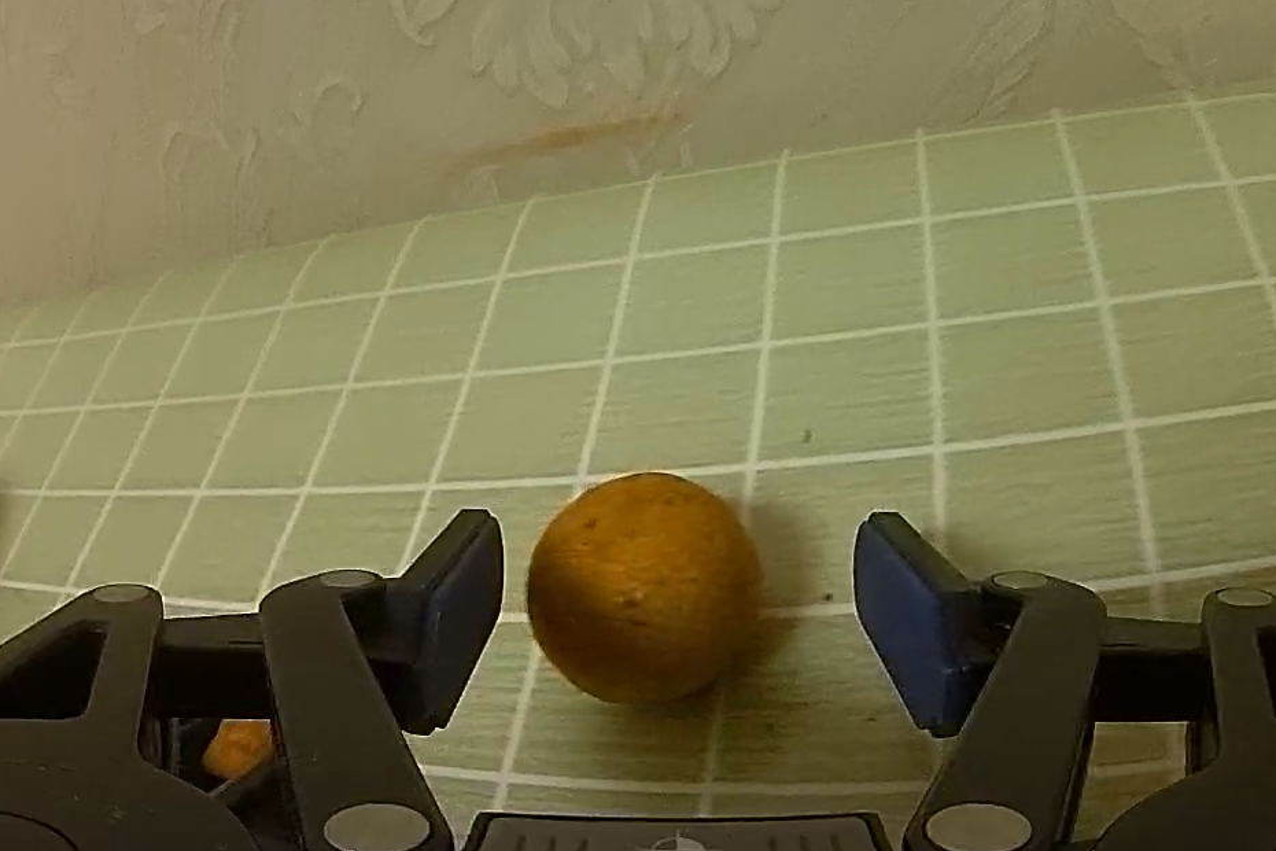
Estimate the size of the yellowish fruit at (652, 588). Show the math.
Actual span: about 3.7 cm
Opposite edges: (527, 588), (760, 588)
Span in pixels = 760 - 527 = 233 px
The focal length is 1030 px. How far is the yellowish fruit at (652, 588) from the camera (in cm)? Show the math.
Distance from the camera = focal length * actual span / span in pixels = 1030 * 3.7 / 233 = 16.4 cm
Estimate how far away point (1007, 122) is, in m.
0.261
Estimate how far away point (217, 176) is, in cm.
34.7
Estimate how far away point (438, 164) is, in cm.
33.1
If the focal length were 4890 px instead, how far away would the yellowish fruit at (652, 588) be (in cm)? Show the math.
Distance from the camera = focal length * actual span / span in pixels = 4890 * 3.7 / 233 = 77.7 cm
